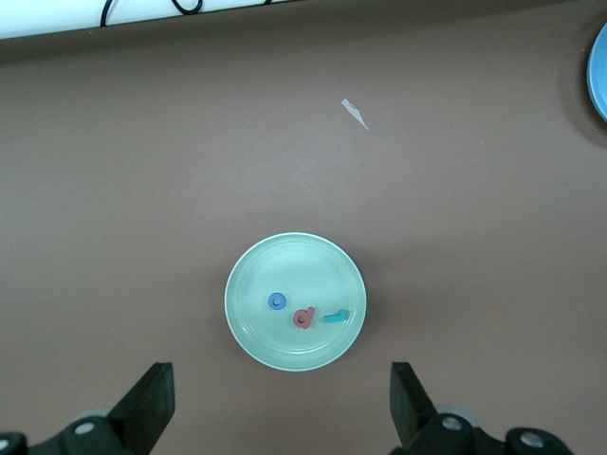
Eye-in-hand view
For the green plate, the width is 19.6 centimetres.
